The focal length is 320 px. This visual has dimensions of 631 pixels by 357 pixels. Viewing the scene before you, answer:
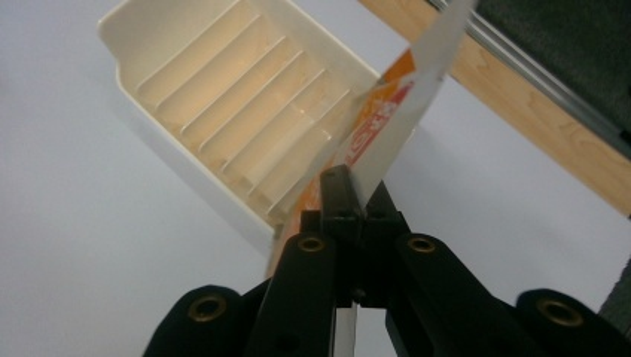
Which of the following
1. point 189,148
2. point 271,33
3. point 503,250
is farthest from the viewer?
point 503,250

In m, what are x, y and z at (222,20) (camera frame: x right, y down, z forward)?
(-0.082, -0.140, 0.284)

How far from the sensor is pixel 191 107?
27.5 cm

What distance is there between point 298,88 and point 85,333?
0.285m

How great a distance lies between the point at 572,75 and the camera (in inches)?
44.88

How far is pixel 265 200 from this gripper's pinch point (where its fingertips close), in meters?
0.192

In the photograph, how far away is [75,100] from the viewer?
12.75 inches

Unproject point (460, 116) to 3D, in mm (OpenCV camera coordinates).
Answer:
(160, -67, 354)

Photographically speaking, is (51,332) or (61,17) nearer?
(51,332)

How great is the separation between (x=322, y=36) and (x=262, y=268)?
21.2 cm

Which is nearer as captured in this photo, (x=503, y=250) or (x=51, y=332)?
(x=51, y=332)

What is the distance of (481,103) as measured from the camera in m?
0.359

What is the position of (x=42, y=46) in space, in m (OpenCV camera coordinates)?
(-0.282, -0.136, 0.332)

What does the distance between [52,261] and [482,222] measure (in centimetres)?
41.3

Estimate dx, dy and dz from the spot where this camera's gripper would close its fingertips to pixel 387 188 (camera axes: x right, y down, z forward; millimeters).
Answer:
(66, 4, 219)

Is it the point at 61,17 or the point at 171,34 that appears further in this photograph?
the point at 61,17

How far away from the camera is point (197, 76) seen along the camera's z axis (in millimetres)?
273

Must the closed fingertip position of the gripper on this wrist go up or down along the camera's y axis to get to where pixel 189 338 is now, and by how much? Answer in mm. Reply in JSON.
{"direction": "down", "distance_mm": 19}

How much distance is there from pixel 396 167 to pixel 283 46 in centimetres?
16.2

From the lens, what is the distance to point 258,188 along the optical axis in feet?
0.978

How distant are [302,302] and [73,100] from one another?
14.71 inches

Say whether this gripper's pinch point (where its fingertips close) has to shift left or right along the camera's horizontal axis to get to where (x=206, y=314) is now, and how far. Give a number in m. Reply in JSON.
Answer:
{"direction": "left", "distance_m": 0.028}

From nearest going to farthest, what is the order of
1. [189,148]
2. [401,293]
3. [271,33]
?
[401,293] → [189,148] → [271,33]

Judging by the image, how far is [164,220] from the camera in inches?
12.02

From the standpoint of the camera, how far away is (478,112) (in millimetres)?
357

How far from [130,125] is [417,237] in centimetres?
33.0

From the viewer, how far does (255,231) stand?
1.018 ft
